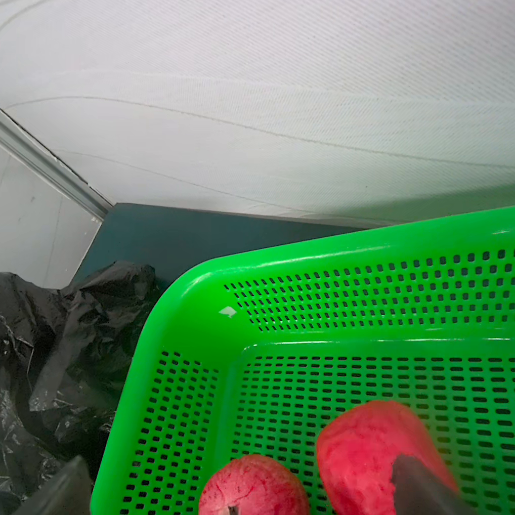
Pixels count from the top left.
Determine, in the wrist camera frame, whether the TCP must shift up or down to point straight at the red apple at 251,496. down
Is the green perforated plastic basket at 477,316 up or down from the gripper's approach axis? down
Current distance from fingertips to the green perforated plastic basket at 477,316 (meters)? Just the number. 0.219
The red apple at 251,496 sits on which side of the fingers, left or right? right
